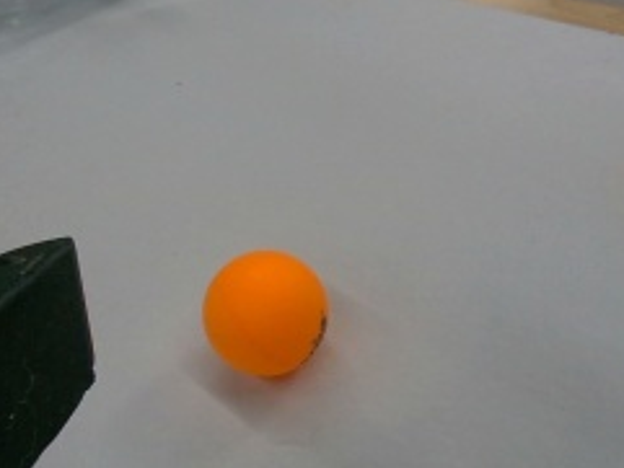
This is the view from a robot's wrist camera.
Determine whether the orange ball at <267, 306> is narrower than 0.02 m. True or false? false
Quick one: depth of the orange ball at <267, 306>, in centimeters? about 16.8 cm
